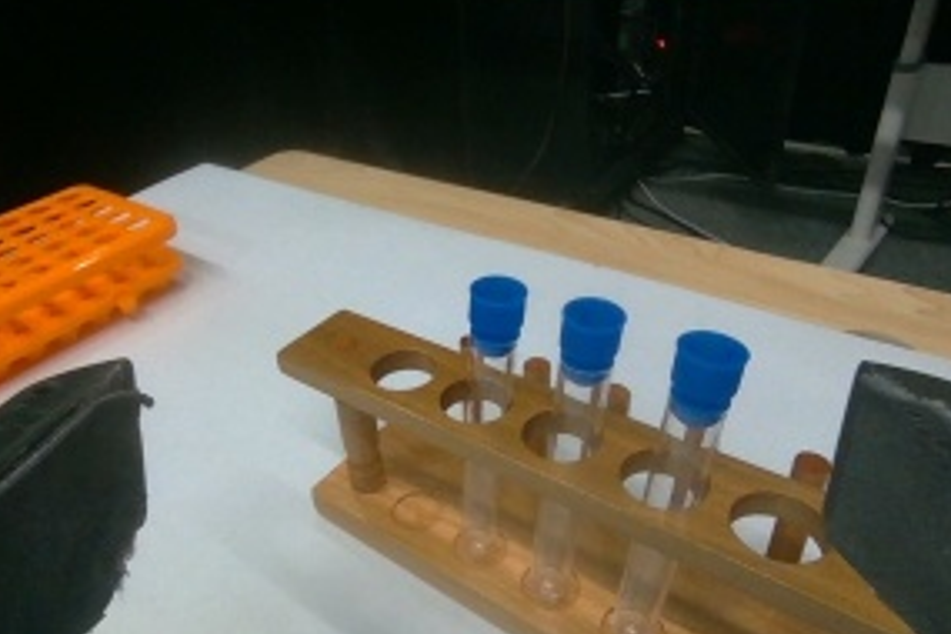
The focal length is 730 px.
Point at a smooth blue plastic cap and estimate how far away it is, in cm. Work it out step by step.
Pixel: (595, 318)
Edges: (593, 298), (593, 382)
Size in the image = 382 - 298 = 84 px
True size ≈ 2.2 cm
Depth = focal length * true size / size in the image = 730 * 2.2 / 84 = 19.1 cm
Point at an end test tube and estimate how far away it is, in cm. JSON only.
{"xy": [495, 291], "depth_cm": 20.0}
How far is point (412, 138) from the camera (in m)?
1.75
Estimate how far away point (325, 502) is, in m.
0.29
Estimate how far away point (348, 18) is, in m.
1.65
